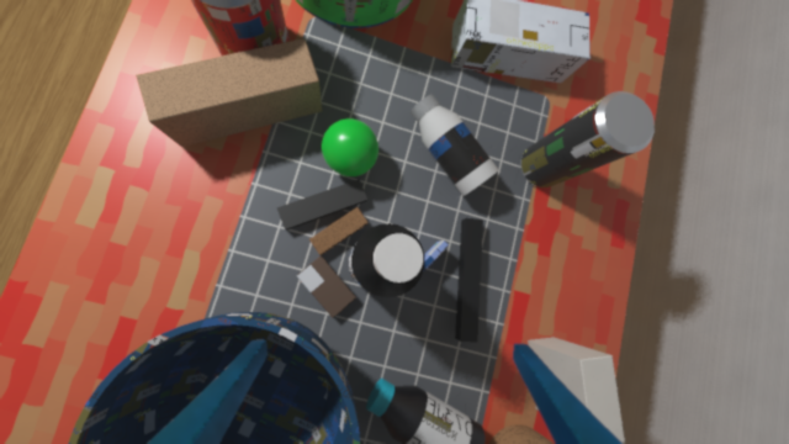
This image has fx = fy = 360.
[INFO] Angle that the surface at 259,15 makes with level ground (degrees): 90
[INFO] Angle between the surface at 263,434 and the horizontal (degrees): 0
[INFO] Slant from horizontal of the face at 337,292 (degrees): 0
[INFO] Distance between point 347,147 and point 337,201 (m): 0.061
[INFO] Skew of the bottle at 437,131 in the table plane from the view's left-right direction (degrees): 53
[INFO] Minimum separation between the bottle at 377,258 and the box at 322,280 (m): 0.010
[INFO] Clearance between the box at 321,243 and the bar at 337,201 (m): 0.004
